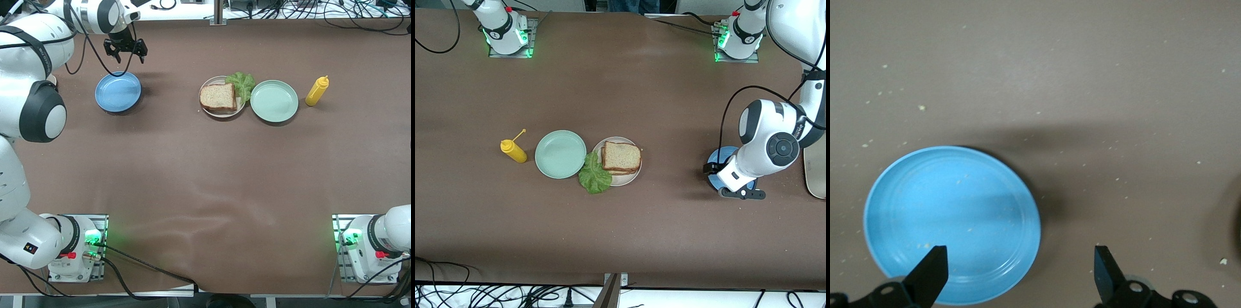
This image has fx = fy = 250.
Question: Tell me how far into the scene the blue plate at (x=952, y=218) sits, measured from the camera. Tell me briefly.
Answer: Approximately 30.1 cm.

Question: Tell me how far into the scene the spot at pixel (x=900, y=32) sits, measured from the camera. Tell me briefly.
Answer: Approximately 26.4 cm.

Question: Tell me how far into the scene the spot at pixel (x=961, y=254) sits, measured from the camera. Tell me briefly.
Answer: Approximately 31.1 cm.

Question: Tell me how far into the scene the spot at pixel (x=1002, y=275) sits, measured from the camera. Tell me briefly.
Answer: Approximately 31.1 cm.

Question: Tell me how far into the scene the spot at pixel (x=1105, y=134) sits, measured from the camera. Tell me briefly.
Answer: Approximately 29.6 cm.

Question: Tell me how far into the scene the spot at pixel (x=981, y=213) sits, measured from the camera. Tell me briefly.
Answer: Approximately 30.0 cm.

